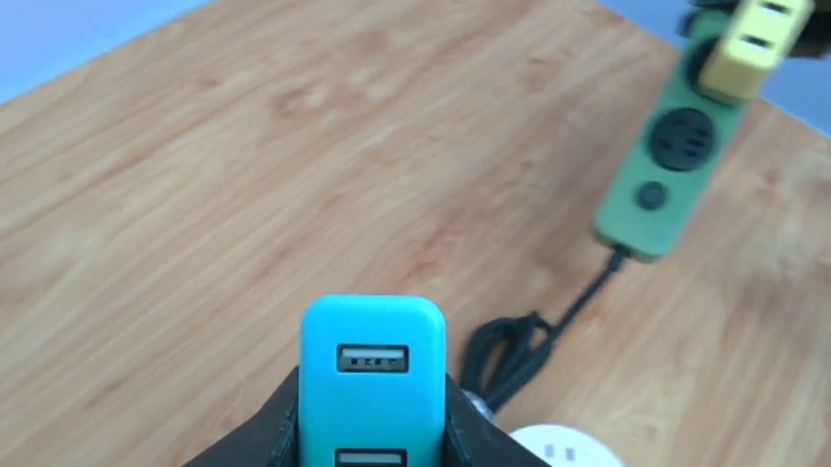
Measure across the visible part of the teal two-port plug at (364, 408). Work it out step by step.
Real span ≈ 2.5 cm
Endpoints: (299, 407), (445, 410)
Span in pixels = √((445 − 299)² + (410 − 407)²) = 146 px
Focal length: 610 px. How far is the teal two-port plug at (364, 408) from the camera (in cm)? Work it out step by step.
Distance from the camera = focal length × real span ÷ span in pixels = 610 × 2.5 ÷ 146 = 10.4 cm
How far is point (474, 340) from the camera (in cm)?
39.5
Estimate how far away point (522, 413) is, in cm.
39.7
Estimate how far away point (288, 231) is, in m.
0.448
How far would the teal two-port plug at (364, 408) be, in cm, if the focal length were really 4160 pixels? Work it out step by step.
Distance from the camera = focal length × real span ÷ span in pixels = 4160 × 2.5 ÷ 146 = 71.2 cm
